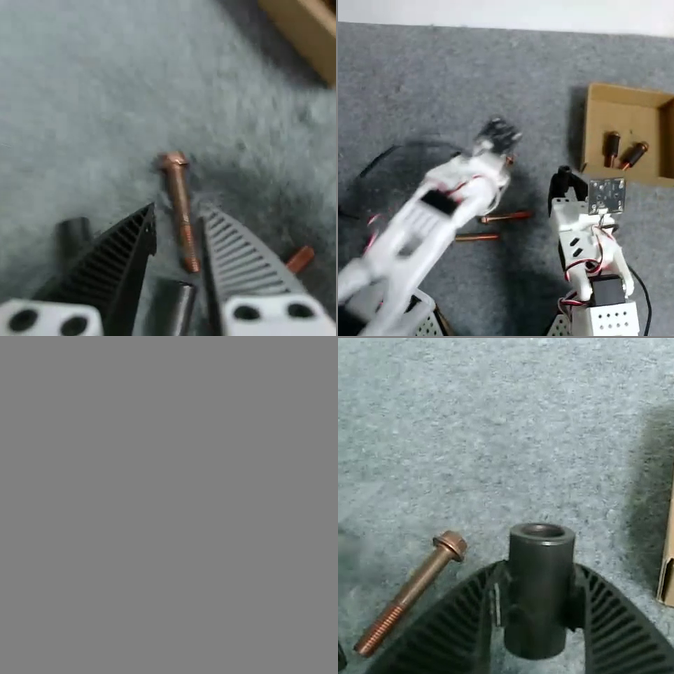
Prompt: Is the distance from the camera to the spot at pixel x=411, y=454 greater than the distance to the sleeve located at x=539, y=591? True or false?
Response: True

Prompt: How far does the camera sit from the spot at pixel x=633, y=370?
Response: 35.2 cm

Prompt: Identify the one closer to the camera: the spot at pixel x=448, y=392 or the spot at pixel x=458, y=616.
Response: The spot at pixel x=458, y=616

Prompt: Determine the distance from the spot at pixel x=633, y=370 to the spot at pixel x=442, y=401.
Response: 16.8 cm

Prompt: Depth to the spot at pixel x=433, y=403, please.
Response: 35.5 cm

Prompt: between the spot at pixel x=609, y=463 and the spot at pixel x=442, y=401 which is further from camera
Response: The spot at pixel x=442, y=401

